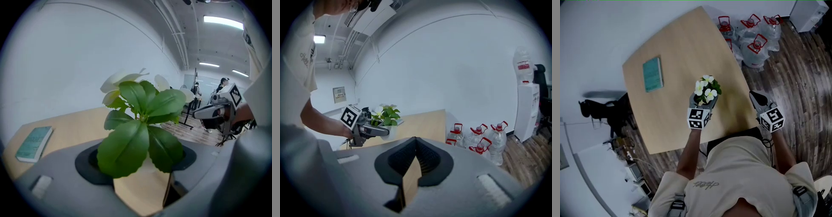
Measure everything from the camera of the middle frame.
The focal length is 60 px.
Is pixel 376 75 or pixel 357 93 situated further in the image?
pixel 357 93

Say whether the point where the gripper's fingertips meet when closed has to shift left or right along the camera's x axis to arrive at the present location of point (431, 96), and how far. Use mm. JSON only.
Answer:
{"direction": "right", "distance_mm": 211}

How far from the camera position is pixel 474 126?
68.8cm

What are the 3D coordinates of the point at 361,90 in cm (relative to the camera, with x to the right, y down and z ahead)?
(-188.7, -58.5, 174.3)

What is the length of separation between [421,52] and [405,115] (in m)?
1.063

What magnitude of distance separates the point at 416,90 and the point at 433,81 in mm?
284

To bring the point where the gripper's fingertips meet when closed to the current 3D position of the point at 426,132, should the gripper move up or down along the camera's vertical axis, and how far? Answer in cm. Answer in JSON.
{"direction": "down", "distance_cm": 12.0}

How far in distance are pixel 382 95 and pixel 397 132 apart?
1072 millimetres

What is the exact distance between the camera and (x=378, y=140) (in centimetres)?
47.0

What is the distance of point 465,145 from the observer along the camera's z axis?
1.709 ft

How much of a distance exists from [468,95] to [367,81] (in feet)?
7.365

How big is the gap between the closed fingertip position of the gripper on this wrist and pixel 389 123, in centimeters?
14.2

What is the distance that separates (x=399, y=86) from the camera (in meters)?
1.060

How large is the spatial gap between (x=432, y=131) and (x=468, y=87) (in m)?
0.714

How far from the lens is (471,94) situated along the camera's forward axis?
2.125 ft

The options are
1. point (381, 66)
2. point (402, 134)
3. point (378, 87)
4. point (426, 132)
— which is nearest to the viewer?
point (426, 132)

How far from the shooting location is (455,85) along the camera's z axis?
71.3 centimetres

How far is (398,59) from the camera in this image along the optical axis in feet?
3.057

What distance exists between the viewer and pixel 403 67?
934mm

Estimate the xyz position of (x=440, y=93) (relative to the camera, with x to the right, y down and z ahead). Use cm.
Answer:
(32.3, -17.7, 81.1)

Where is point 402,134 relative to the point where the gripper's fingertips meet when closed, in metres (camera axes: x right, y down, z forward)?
(-0.109, 0.166, 0.384)

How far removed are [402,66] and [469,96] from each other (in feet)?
3.501

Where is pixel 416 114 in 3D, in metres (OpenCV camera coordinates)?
(0.002, 0.108, 0.977)

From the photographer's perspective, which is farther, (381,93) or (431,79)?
(381,93)

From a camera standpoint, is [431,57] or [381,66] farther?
[381,66]

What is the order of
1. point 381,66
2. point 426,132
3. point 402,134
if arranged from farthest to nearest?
point 381,66, point 402,134, point 426,132

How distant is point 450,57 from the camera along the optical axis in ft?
2.088
